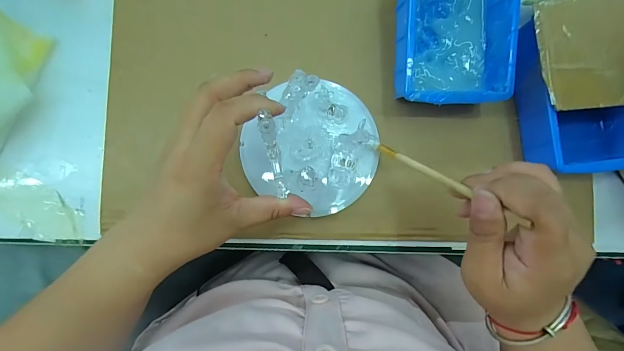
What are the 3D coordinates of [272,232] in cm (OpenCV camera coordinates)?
(-3.7, 5.3, 31.8)

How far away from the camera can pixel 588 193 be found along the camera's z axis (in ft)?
1.12

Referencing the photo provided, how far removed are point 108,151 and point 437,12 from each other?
0.34 m

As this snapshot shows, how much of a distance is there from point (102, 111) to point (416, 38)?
309 millimetres

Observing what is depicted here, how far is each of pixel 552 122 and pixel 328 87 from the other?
0.19m

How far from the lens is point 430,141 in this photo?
33.8 cm

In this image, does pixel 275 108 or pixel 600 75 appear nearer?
pixel 275 108

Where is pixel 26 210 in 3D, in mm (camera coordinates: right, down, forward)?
(-270, 33, 322)

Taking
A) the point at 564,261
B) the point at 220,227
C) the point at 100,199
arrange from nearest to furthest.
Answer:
the point at 564,261
the point at 220,227
the point at 100,199

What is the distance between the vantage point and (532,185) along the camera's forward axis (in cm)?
17.8

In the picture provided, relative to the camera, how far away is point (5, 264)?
464 millimetres

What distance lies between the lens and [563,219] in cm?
17.6

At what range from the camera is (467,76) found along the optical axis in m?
0.32

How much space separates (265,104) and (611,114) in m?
0.31

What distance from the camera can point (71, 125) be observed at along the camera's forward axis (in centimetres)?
32.7

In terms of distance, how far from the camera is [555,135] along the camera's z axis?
28.7 centimetres

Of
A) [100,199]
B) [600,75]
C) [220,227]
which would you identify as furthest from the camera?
[100,199]

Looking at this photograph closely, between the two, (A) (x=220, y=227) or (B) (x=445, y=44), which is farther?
(B) (x=445, y=44)

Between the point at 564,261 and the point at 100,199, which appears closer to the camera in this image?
the point at 564,261

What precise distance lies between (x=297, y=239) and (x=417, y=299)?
7.37 inches

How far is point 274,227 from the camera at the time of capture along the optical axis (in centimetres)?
31.7

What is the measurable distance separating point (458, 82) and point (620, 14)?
0.14 meters

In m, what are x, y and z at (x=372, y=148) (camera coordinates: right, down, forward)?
(0.057, -0.025, 0.319)
